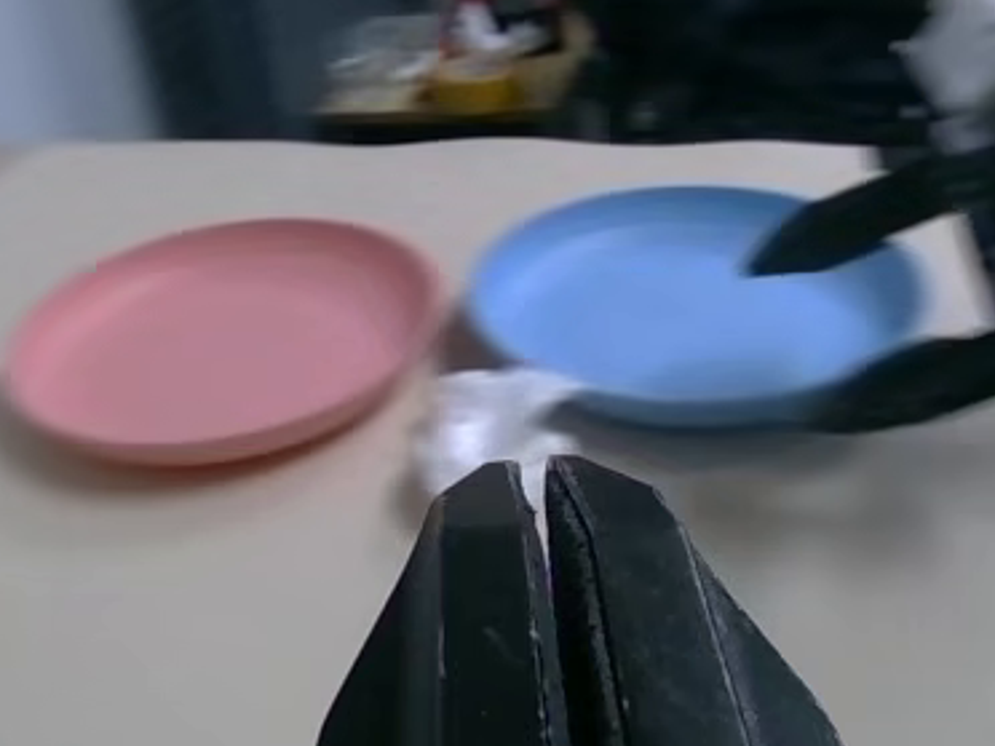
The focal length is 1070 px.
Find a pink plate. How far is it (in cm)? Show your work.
Position in the image: (215, 346)
Endpoints: (3, 385), (440, 303)
Apparent span = sqrt((440 - 3)^2 + (385 - 303)^2) = 445 px
Actual span: about 18.5 cm
Distance = focal length * actual span / apparent span = 1070 * 18.5 / 445 = 44.5 cm
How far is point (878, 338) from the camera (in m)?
0.421
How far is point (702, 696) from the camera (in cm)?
6.5
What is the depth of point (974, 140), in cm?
31.7
